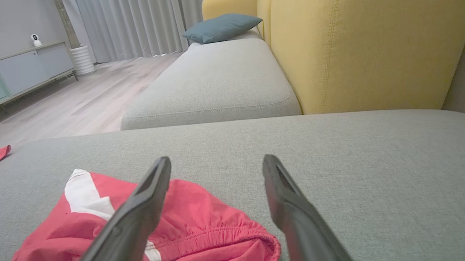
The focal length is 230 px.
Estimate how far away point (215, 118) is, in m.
0.655
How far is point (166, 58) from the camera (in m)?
3.374
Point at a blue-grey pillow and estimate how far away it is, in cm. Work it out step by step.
Position in the image: (224, 27)
Opposite edges: (189, 39), (255, 16)
Apparent size = √((255 − 189)² + (39 − 16)²) = 70 px
True size ≈ 51.6 cm
Distance = focal length × true size / apparent size = 230 × 51.6 / 70 = 169.5 cm
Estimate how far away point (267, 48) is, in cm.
122.3
